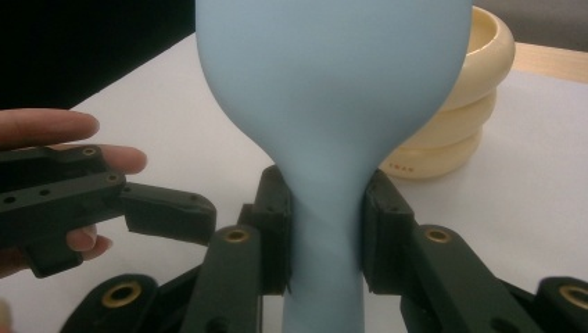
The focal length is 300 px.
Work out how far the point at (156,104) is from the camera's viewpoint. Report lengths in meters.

0.368

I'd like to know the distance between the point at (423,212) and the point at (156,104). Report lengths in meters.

0.321

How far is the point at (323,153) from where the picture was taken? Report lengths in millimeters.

80

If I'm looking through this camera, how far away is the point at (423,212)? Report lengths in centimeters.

21.8

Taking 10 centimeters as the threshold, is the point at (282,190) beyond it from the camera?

No

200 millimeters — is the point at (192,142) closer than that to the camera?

No

